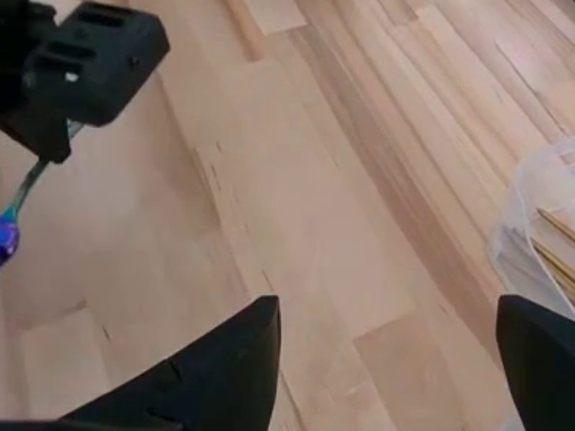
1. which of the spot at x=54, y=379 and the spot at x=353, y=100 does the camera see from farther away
the spot at x=353, y=100
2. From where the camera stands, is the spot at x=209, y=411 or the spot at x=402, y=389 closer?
the spot at x=209, y=411
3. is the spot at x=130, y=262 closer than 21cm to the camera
no
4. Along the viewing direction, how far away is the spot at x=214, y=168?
37.7cm
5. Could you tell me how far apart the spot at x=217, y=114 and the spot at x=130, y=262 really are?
13.1cm
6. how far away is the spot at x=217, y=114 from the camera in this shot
40.2cm
